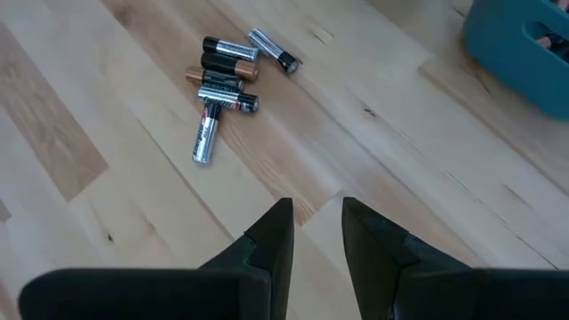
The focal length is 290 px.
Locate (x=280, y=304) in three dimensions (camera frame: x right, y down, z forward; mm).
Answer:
(-2, 37, 74)

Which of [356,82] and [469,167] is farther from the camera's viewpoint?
[356,82]

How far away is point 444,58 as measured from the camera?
0.768 ft

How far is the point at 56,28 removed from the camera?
28.4 centimetres

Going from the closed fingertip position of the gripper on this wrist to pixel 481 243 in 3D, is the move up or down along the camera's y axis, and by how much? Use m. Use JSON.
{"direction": "down", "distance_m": 0.038}

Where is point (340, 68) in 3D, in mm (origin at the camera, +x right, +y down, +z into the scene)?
(43, -80, 242)

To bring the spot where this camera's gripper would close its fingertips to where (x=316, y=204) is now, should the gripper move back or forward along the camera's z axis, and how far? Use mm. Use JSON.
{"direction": "forward", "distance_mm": 110}

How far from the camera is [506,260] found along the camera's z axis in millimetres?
197

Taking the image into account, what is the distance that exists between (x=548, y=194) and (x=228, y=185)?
0.771 feet

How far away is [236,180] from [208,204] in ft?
0.094

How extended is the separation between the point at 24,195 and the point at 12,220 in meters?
0.022

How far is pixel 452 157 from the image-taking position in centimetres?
21.6

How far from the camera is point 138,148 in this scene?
0.245 m

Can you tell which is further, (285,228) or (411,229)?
(411,229)

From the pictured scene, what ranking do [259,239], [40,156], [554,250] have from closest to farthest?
[259,239] → [554,250] → [40,156]

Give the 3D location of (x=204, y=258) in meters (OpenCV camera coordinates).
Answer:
(-0.065, 0.072, 0.219)

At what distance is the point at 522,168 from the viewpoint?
0.686ft

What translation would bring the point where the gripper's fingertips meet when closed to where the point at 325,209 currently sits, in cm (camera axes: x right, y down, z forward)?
(1.7, 1.6, 10.9)

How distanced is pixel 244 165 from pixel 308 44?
11.9cm

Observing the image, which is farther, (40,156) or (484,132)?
(40,156)

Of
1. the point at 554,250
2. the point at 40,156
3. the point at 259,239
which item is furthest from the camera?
the point at 40,156

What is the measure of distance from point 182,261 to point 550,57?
0.282m

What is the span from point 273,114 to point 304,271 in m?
0.126

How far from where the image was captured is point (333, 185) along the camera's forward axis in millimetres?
221

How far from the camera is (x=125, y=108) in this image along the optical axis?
0.838 feet

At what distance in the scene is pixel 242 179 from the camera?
0.753 feet

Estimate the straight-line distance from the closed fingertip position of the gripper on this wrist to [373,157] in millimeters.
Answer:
128
